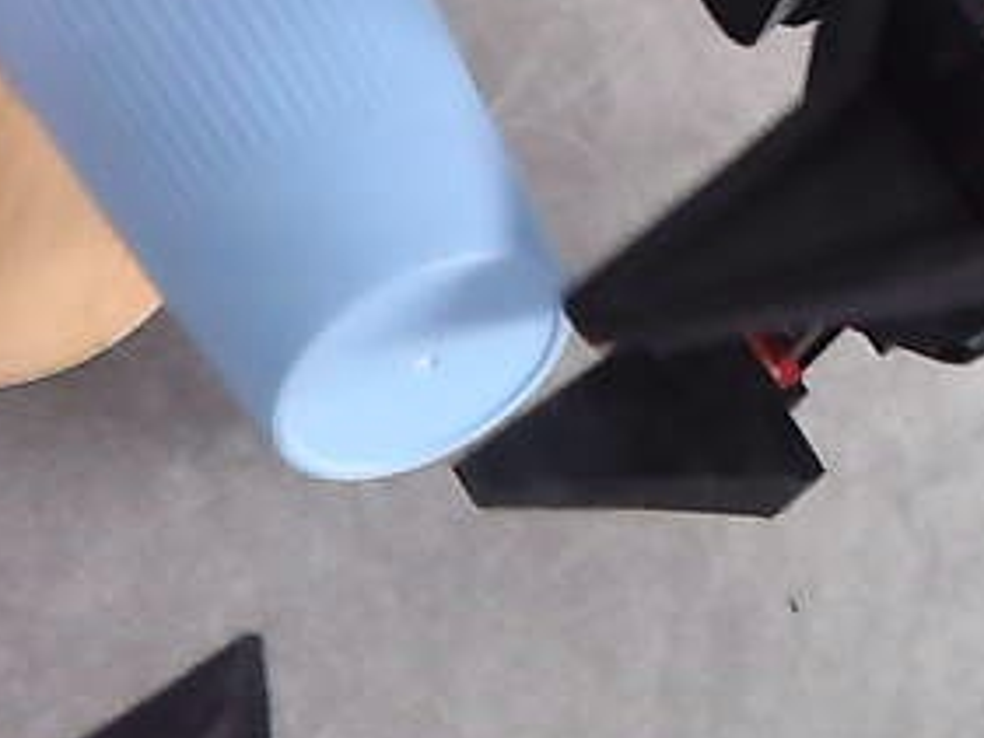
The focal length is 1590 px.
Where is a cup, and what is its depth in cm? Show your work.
Pixel: (218, 22)
Edges: (135, 246), (445, 28)
Size in the image = sqrt((445 - 135)^2 + (246 - 28)^2) = 379 px
Actual size ≈ 6.7 cm
Depth = focal length * actual size / size in the image = 1590 * 6.7 / 379 = 28.1 cm
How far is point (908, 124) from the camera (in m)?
0.28
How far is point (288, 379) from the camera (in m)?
0.26
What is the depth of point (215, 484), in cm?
41.5
